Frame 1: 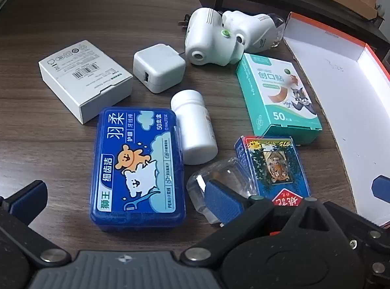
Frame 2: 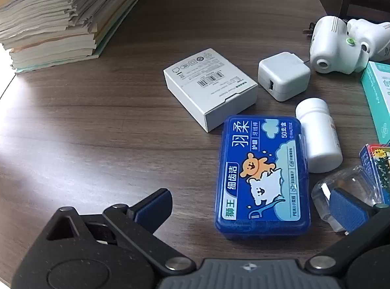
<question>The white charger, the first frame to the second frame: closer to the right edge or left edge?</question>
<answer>Right edge</answer>
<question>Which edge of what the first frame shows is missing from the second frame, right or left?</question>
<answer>Right</answer>
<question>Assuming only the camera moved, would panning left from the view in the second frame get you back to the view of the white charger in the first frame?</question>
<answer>No</answer>
